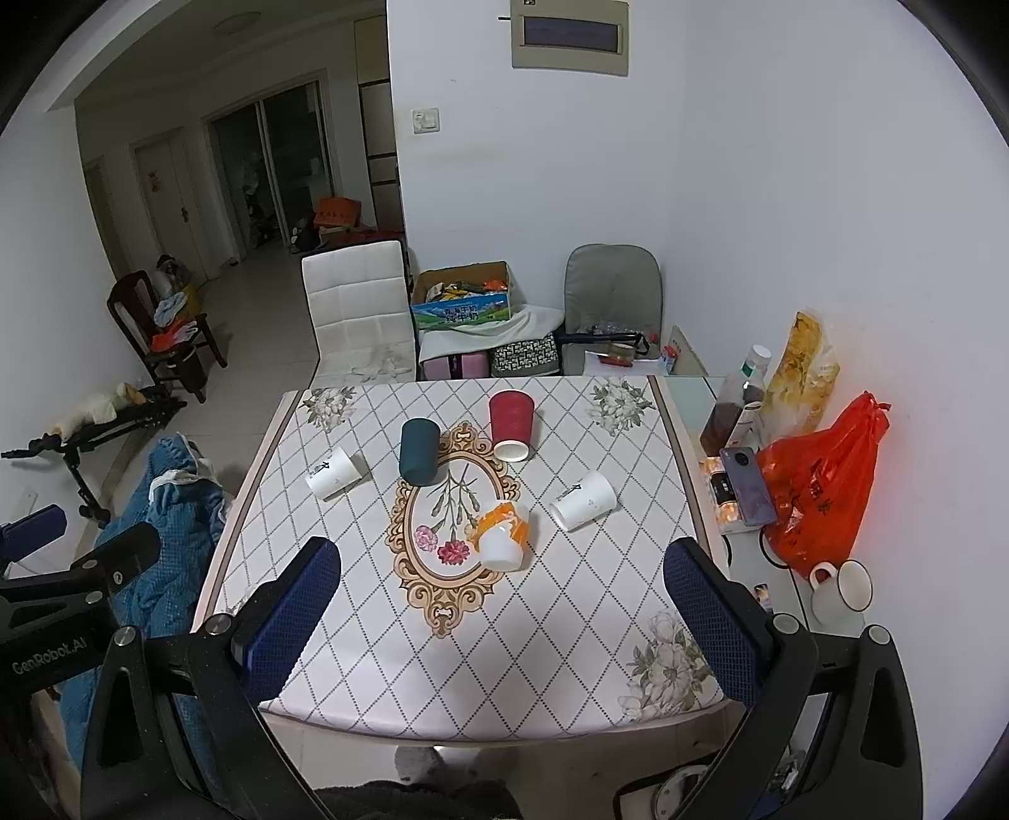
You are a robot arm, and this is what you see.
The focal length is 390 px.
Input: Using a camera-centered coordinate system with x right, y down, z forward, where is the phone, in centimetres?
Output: (42.9, 10.7, 56.4)
